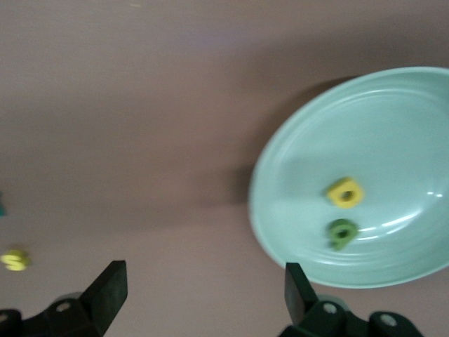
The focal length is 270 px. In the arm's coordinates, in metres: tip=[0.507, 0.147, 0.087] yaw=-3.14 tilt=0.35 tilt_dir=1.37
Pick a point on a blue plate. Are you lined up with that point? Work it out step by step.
Blue plate: at (376, 130)
Going straight down, the gripper lands at: (220, 190)
Error right in the picture ≈ 0.121 m
Error up in the picture ≈ 0.061 m
Picture right, in the arm's axes = (cos(yaw), sin(yaw)) = (cos(-3.14), sin(-3.14)) = (-1.000, -0.002)
Picture up, in the arm's axes = (-sin(yaw), cos(yaw)) = (0.002, -1.000)
Move = error right · picture right + error up · picture up = 0.121 · (-1.000, -0.002) + 0.061 · (0.002, -1.000) = (-0.121, -0.061) m
Target = tip + move = (0.507, 0.147) + (-0.121, -0.061) = (0.386, 0.086) m
Length of the move = √((-0.121)² + (-0.061)²) = 0.136 m
Lined up (within 0.02 m)? 0.136 ≥ 0.02, so no
